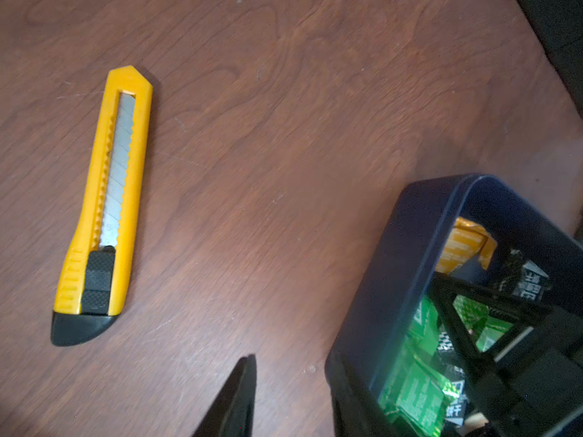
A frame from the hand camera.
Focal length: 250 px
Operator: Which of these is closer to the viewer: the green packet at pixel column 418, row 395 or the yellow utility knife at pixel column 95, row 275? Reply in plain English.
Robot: Between the green packet at pixel column 418, row 395 and the yellow utility knife at pixel column 95, row 275, the one closer to the camera is the yellow utility knife.
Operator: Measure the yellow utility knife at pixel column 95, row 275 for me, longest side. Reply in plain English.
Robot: Measured end to end, the yellow utility knife at pixel column 95, row 275 is approximately 15.4 centimetres.
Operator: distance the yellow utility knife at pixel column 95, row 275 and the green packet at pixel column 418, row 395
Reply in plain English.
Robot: A string stretched from the yellow utility knife at pixel column 95, row 275 to the green packet at pixel column 418, row 395 would measure 22.5 centimetres.
